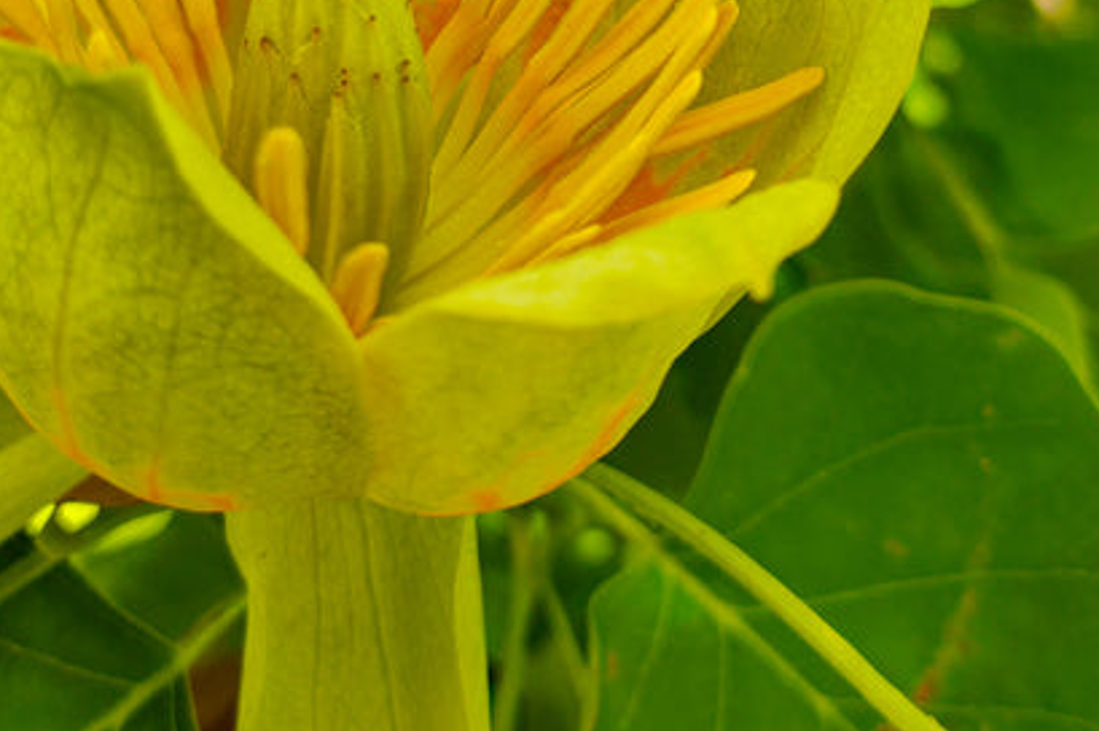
Between the flower center @ x=380, y=33 and the yellow-green petal @ x=562, y=353, the greater distance from the camera belongs to the flower center.
The distance from the camera to the cup-shaped bloom @ x=331, y=55 exceeds that to the veined petal @ x=135, y=283 by three centimetres.
The distance between the lens and the green pistil cone @ x=339, y=65 is fourteen centimetres.
The picture puts the surface at x=565, y=71 at a depth of sixteen centimetres.
